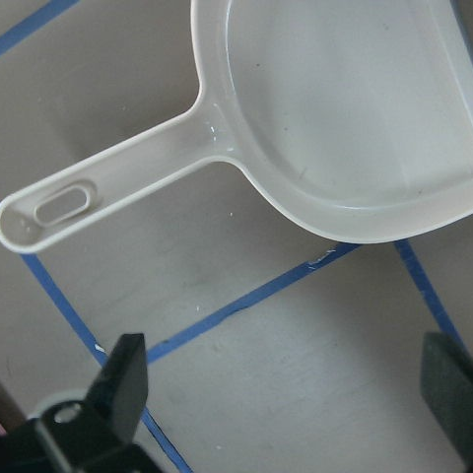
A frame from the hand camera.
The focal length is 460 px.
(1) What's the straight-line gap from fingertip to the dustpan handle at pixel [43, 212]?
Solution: 7.0 inches
